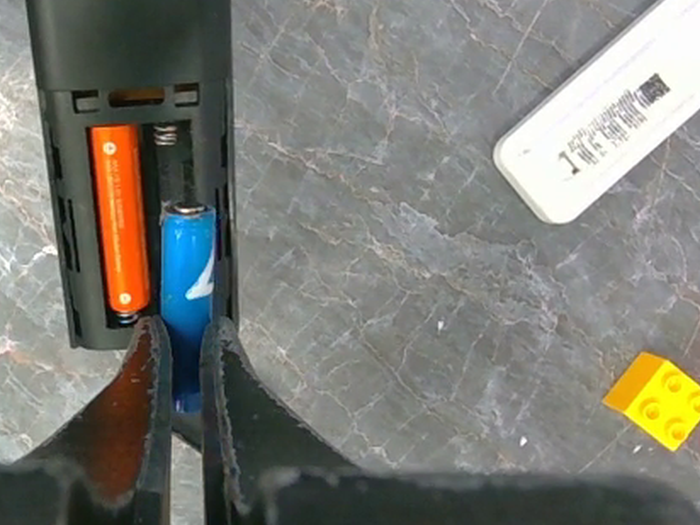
Q: Given point <16, 238> and point <158, 439>, return the one closer to the camera.
(A) point <158, 439>
(B) point <16, 238>
A: (A) point <158, 439>
Q: Depth reading at point <388, 51>?
(A) 34.7 centimeters
(B) 24.3 centimeters
A: (A) 34.7 centimeters
Q: Point <619, 0> further away than point <104, 53>?
(A) Yes
(B) No
A: (A) Yes
